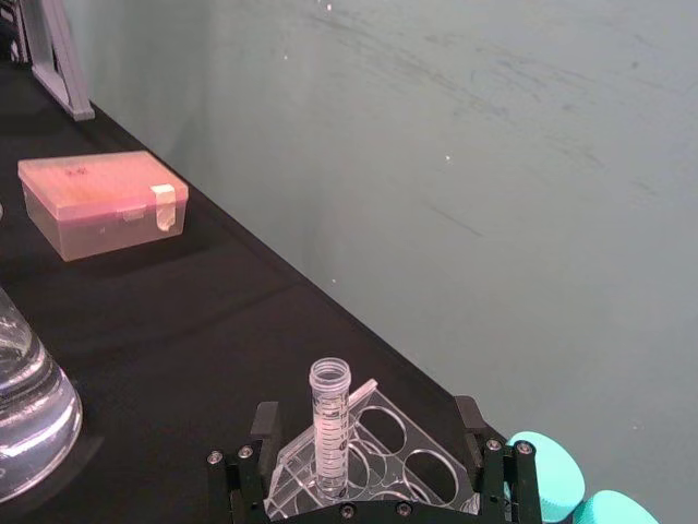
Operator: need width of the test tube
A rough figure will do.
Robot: ~17 millimeters
